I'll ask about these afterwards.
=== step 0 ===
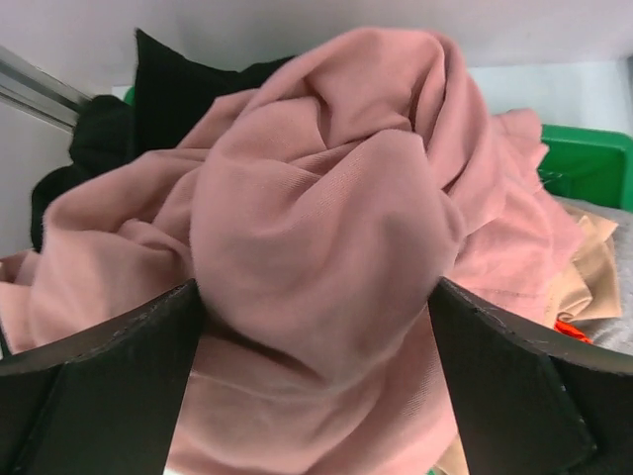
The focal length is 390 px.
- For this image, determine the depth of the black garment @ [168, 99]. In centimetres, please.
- 17.7cm
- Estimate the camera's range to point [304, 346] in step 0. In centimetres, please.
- 12.5cm
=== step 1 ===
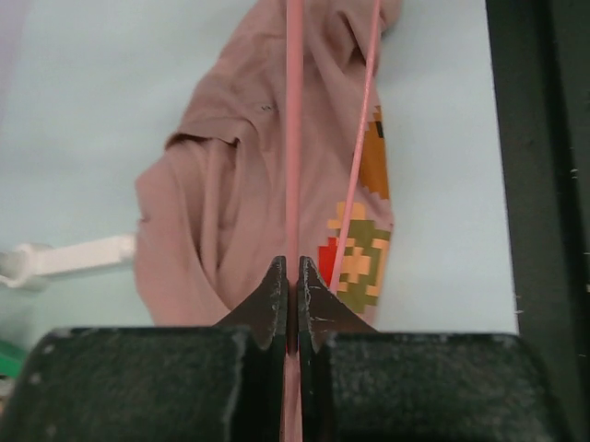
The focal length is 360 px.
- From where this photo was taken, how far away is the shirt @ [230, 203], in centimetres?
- 27.9cm
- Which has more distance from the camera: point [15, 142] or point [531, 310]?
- point [15, 142]
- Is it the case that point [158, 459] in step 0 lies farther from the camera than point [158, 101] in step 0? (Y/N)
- N
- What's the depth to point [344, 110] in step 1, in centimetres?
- 28.6cm
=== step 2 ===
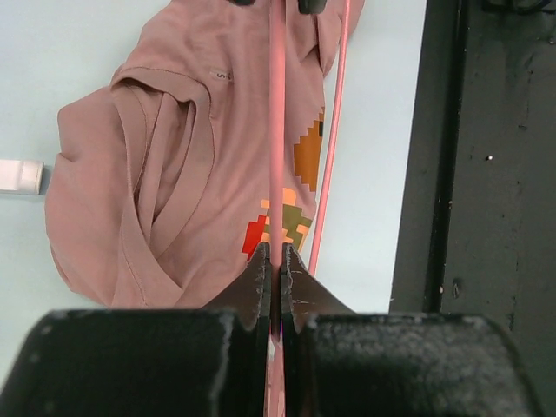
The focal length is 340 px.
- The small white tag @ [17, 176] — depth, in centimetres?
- 30.7cm
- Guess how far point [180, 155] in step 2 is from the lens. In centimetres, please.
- 26.4cm
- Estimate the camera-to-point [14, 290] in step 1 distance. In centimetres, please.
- 45.7cm
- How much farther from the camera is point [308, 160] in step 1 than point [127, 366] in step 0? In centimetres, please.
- 20.5cm
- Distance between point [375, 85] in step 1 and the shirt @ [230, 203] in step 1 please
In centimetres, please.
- 16.5cm
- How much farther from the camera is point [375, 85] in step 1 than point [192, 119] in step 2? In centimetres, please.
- 4.7cm
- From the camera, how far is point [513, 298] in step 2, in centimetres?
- 28.7cm
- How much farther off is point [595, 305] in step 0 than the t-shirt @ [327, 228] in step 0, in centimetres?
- 10.0cm
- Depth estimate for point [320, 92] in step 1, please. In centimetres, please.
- 30.7cm
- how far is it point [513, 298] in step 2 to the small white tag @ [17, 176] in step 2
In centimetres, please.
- 45.2cm
